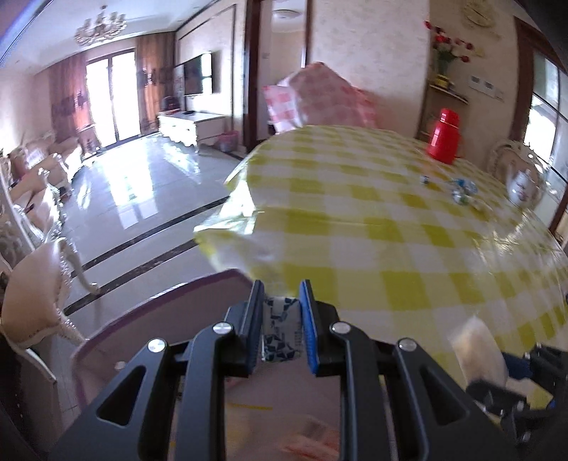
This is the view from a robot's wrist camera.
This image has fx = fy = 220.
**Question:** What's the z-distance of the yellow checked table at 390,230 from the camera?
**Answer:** ~30.8 centimetres

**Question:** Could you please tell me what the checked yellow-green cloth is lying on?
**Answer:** The checked cloth is lying on the long table.

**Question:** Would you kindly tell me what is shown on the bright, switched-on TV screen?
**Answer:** Nothing; the TV screen is dark.

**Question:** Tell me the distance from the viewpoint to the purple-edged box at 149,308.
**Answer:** ~20.3 centimetres

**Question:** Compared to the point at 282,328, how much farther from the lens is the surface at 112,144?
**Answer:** ~326.2 centimetres

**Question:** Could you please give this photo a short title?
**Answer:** Robot gripper in a dining room

